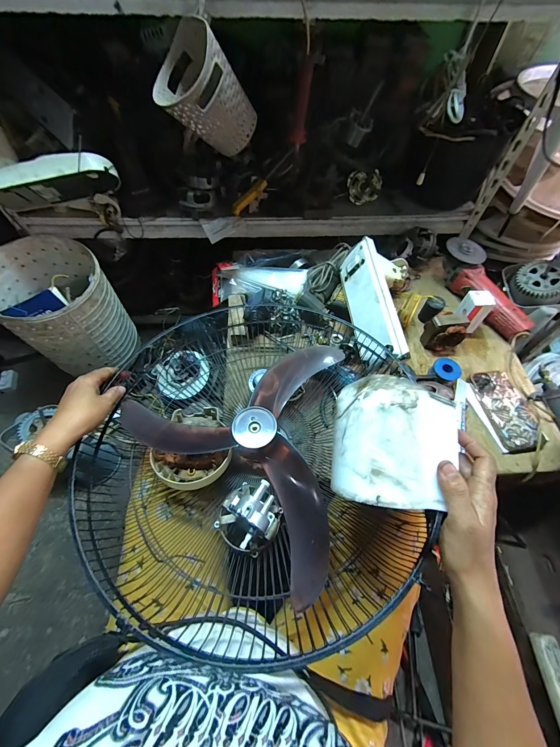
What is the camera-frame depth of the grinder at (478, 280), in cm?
70.4
